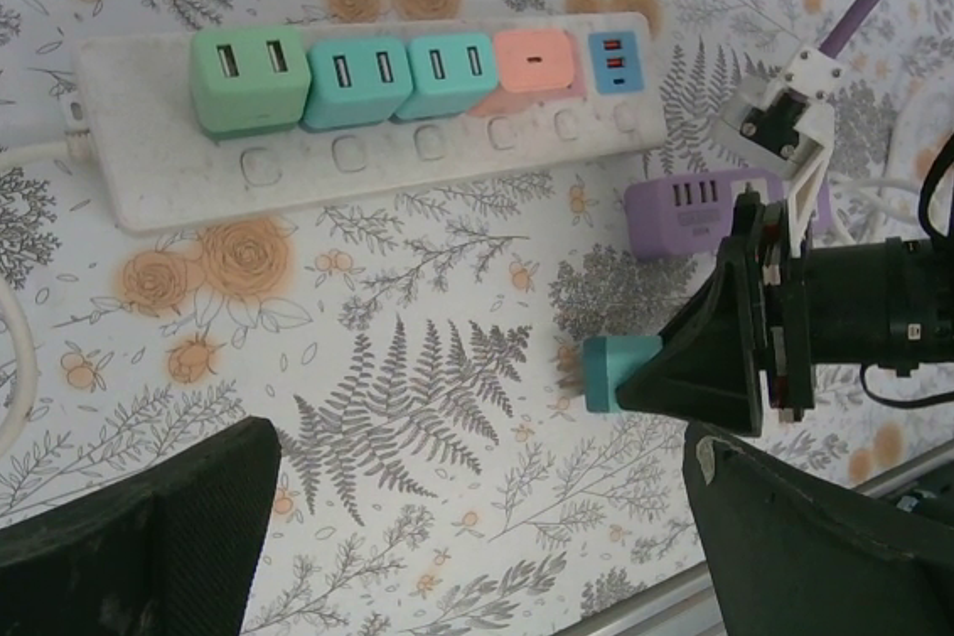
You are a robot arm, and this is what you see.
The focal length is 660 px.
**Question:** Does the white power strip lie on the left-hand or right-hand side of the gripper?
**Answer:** left

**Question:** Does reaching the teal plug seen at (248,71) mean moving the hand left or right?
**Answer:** left

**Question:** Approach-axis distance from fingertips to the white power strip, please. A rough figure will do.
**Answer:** 0.15 m

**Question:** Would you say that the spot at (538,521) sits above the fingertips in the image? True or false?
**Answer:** false

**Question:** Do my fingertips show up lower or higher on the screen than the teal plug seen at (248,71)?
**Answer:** lower

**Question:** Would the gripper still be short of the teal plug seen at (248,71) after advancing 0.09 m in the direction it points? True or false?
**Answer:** true

